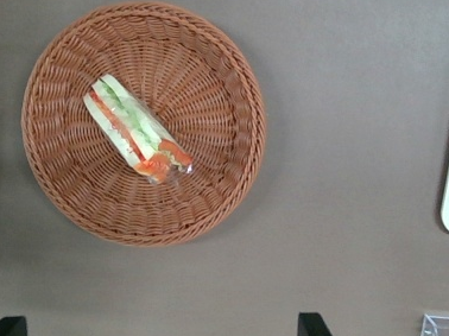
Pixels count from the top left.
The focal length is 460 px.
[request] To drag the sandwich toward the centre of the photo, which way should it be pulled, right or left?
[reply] Right.
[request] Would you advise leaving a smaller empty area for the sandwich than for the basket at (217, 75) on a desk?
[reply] Yes.
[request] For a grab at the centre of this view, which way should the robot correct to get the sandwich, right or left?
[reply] Left.
